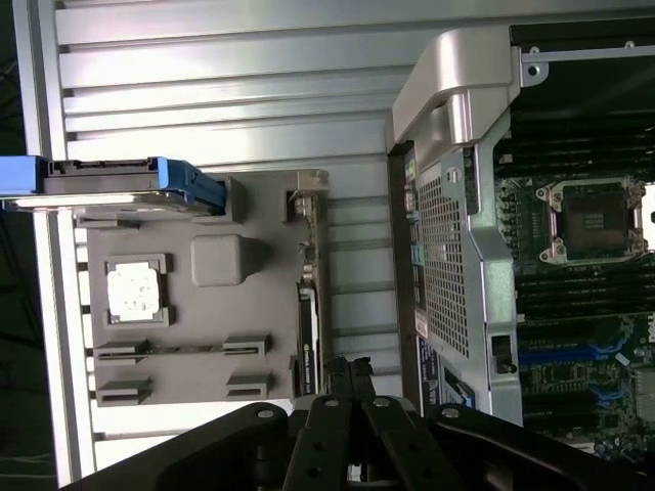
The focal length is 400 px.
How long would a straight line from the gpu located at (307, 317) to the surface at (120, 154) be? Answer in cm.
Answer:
Around 23.6 cm.
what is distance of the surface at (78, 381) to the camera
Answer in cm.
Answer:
The camera is 37.0 cm from the surface at (78, 381).
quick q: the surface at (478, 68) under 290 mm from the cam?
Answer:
Yep
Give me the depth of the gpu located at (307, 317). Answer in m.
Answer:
That's 0.289 m.
